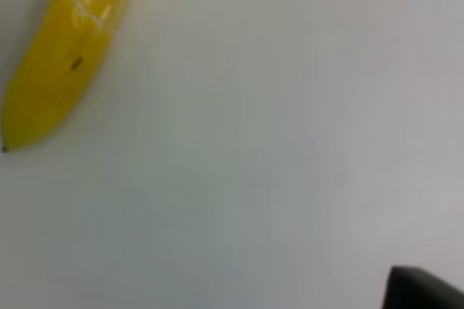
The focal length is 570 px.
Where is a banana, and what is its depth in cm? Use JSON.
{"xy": [60, 65], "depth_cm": 27.0}
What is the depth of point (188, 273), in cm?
31.7
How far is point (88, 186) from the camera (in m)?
0.309
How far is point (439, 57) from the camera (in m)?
0.295
